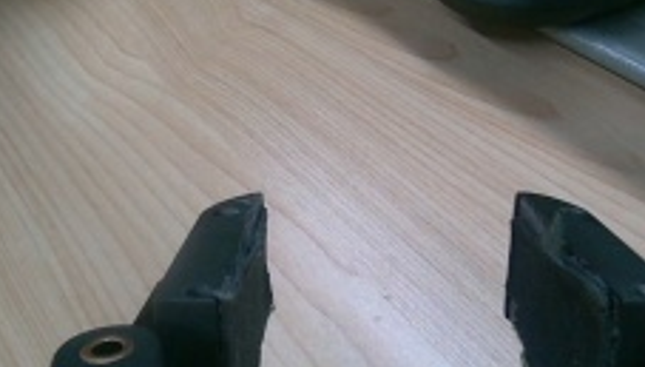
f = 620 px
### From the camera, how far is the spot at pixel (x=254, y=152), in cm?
Estimated at 23.9 centimeters.

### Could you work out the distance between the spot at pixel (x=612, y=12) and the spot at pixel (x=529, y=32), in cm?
Close to 3.1 centimeters.

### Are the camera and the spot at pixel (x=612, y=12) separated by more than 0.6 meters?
No.

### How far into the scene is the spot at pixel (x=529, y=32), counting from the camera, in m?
Estimated at 0.250 meters.

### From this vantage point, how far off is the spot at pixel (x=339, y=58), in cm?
Its depth is about 26.2 centimeters.

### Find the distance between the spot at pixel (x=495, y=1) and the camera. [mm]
The depth is 220 millimeters.

